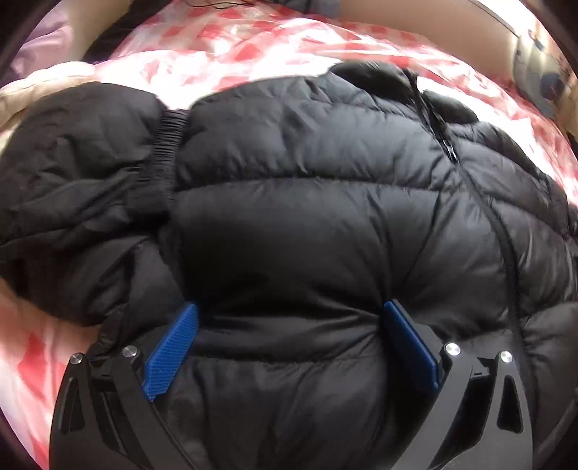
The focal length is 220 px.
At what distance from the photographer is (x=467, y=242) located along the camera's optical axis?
9.6cm

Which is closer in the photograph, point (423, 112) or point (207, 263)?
point (207, 263)

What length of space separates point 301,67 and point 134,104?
12.36 inches

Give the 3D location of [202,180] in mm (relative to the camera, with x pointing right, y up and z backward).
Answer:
(-52, 37, -123)

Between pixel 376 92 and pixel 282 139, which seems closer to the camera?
pixel 282 139

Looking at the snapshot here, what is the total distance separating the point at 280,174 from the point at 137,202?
0.274 feet

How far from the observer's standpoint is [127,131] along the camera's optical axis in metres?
0.105

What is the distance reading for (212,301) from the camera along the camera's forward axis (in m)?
0.100

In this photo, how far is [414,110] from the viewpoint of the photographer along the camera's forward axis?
0.177 metres

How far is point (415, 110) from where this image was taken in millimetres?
178

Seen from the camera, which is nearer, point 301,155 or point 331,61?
point 301,155

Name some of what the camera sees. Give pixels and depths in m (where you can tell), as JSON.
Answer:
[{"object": "black puffer jacket", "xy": [307, 202], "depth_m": 0.103}, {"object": "red-and-white checked bedcover", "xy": [224, 47]}, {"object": "sleeve", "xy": [79, 173]}, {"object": "zipper", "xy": [444, 141], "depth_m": 0.168}]

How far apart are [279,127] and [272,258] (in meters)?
0.093

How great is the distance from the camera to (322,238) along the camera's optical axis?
9.9 cm

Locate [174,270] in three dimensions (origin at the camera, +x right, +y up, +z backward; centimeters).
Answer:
(-5.7, -1.4, -9.9)

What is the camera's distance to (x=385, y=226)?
0.103 metres

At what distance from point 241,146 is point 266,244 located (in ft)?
0.235

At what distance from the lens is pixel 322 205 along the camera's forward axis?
0.103 metres
